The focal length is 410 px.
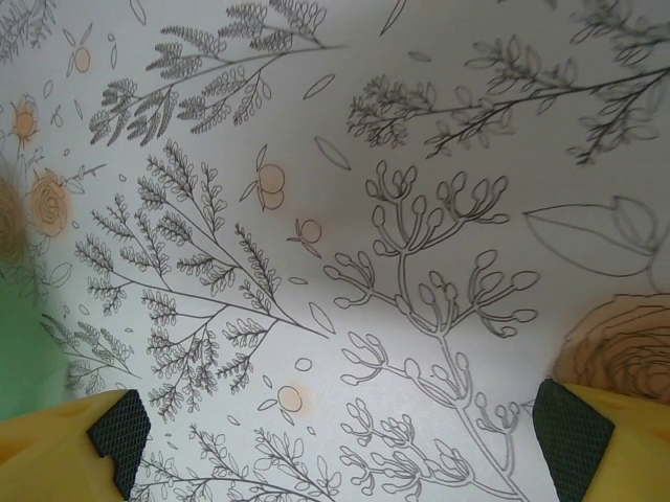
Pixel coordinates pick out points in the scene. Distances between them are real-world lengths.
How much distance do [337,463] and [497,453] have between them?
4.9 cm

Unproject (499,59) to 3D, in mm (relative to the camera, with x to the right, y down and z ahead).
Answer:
(36, -43, 91)

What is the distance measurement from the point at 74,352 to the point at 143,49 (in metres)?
0.135

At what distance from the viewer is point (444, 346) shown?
10.5cm

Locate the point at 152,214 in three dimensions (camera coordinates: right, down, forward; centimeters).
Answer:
(-6.8, -1.3, 14.8)

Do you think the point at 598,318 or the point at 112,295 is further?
the point at 112,295

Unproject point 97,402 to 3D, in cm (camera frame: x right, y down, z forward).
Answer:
(-4.8, 3.0, 8.1)

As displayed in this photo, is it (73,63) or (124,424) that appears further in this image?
(73,63)

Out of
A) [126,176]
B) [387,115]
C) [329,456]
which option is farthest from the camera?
[126,176]

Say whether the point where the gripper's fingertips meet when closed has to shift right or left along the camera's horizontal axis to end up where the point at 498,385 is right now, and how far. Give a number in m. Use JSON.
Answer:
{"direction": "right", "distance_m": 0.039}

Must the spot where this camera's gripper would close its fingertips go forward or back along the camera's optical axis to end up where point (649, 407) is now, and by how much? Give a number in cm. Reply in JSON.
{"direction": "back", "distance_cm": 1.7}

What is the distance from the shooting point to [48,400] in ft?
0.636

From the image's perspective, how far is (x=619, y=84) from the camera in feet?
0.268

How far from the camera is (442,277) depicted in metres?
0.103

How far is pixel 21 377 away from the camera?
0.634ft

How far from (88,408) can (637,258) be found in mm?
115

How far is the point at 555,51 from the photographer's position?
0.086 m

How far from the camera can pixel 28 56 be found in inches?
6.71

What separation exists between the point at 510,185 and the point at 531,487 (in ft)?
0.244

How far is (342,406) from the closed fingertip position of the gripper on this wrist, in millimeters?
31

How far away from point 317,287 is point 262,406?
48 millimetres

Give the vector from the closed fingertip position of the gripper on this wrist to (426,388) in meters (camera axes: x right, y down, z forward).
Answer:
(0.022, 0.001, 0.016)

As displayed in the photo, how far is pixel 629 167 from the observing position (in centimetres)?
8.3

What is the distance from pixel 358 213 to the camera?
11.2cm

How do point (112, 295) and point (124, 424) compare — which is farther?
point (112, 295)

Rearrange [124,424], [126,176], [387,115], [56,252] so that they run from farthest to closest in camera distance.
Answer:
[56,252] > [126,176] > [387,115] > [124,424]

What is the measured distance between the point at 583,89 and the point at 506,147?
19 mm
